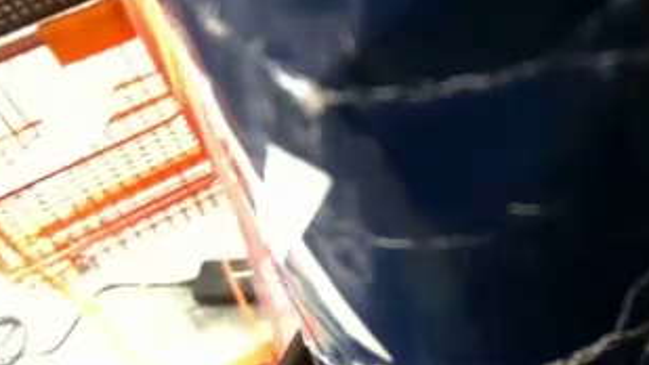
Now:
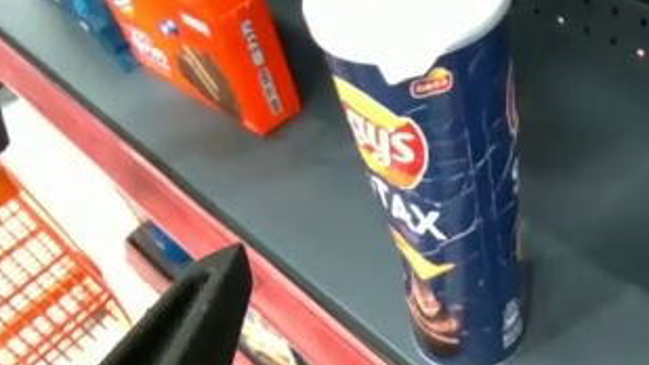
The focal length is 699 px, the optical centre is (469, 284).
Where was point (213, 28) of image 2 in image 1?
out of view
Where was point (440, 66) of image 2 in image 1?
out of view
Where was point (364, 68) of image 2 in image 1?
out of view
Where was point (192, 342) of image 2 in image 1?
on the gripper
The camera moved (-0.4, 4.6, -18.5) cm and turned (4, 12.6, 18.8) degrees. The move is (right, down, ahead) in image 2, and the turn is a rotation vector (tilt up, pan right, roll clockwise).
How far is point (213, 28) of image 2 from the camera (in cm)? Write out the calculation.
In image 1: out of view, so can't triangulate
Depth by eye ≈ 44.7 cm
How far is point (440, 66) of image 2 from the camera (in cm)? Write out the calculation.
In image 1: out of view, so can't triangulate
Depth by eye ≈ 22.1 cm
